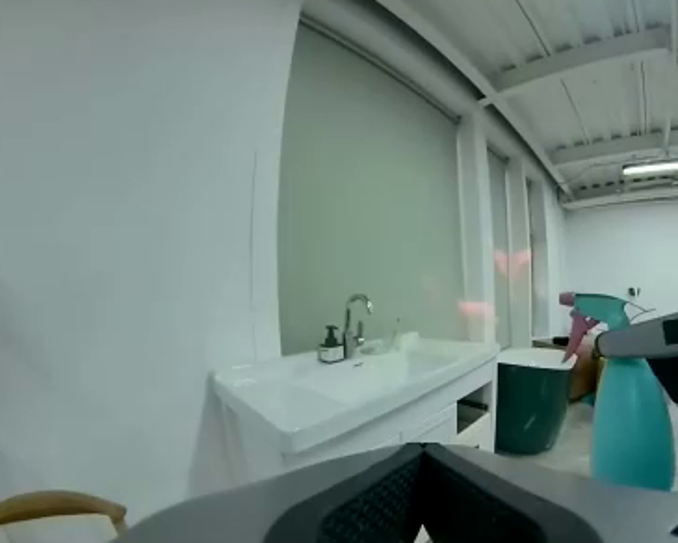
Q1. Is pixel x=485, y=261 less than 0.8 m out from the lens? Return a boolean.
A1. False

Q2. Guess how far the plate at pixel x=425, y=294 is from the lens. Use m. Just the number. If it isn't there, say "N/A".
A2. N/A

Q3. How far into the scene is the bottle at pixel x=630, y=426, counting from the camera, in m? Just the number. If it isn't there, say "N/A".
A3. 0.12

Q4. How far off is pixel x=268, y=246 from pixel x=400, y=276, in m? Just the number.
A4. 0.83

